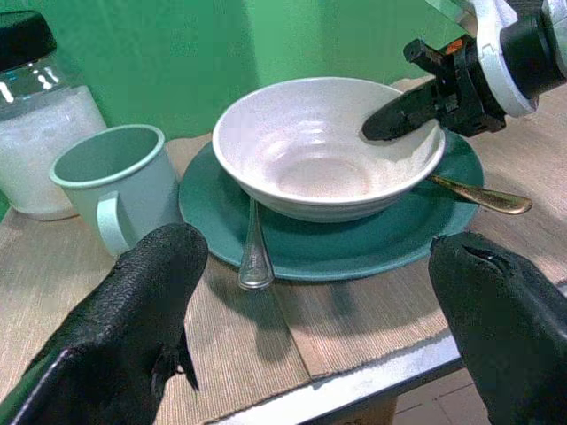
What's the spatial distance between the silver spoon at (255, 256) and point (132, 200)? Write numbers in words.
Nine centimetres

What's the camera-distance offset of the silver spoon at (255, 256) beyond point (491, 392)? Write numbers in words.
Fifteen centimetres

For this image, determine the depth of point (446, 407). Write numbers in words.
Seventy-nine centimetres

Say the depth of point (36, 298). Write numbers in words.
Twenty-six centimetres

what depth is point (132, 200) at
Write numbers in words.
Twenty-four centimetres

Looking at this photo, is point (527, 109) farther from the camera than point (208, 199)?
No

